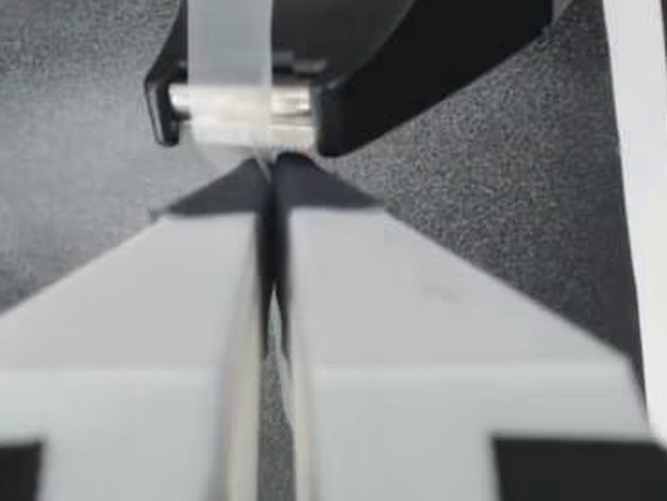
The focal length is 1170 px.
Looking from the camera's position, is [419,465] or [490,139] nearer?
[419,465]

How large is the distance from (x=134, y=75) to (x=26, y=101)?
0.042m

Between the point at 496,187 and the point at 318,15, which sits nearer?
the point at 318,15

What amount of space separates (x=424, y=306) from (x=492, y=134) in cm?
13.9

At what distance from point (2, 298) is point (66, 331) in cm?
26.5

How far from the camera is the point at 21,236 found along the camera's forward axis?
31.2cm

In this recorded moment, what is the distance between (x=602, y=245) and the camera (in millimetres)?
208

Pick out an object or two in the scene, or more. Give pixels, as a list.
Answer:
- cutter (232, 106)

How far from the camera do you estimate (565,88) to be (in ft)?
0.661

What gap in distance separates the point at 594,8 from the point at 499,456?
0.146 meters

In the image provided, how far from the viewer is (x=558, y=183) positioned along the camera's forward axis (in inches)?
8.22

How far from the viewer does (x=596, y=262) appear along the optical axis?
210 mm

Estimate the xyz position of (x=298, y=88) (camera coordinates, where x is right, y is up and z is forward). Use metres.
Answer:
(-0.004, 0.020, 0.144)

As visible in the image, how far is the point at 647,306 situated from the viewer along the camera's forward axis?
207 millimetres

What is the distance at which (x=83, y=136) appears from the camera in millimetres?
282

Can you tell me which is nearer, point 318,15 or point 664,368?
point 318,15

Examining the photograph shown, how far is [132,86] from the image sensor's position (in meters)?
0.265

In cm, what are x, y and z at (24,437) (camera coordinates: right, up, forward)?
(-1.7, -1.0, 6.2)
